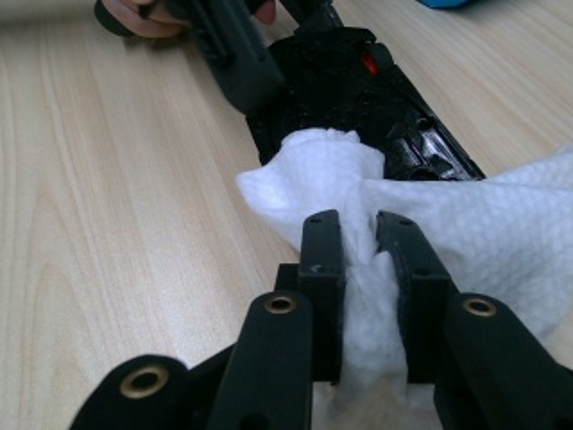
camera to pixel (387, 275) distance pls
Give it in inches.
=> Pixel (387, 275) sits about 3.2 in away.
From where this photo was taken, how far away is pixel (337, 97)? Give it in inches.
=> About 5.8 in from the camera.
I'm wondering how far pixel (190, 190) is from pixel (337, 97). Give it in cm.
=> I get 7.7 cm.
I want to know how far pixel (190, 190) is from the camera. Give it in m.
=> Around 0.179 m.
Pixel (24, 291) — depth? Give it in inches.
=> I'd estimate 6.3 in.
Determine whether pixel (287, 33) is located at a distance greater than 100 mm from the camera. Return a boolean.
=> True
